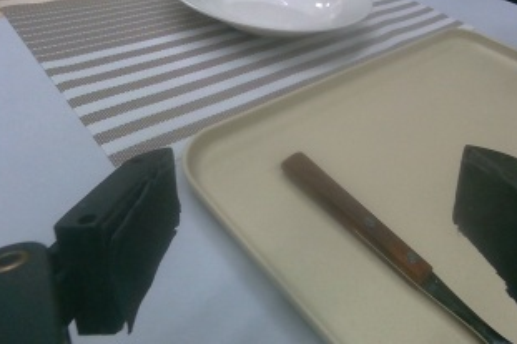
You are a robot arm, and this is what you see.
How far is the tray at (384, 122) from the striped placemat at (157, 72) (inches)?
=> About 7.3 in, straight-line.
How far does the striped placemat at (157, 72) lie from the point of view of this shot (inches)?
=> It's roughly 11.6 in from the lens.
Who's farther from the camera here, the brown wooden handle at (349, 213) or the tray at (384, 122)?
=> The tray sits farther back.
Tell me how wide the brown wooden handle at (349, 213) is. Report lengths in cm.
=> Around 1.5 cm, I'd say.
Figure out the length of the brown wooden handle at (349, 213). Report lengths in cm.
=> I'd guess 9.8 cm.
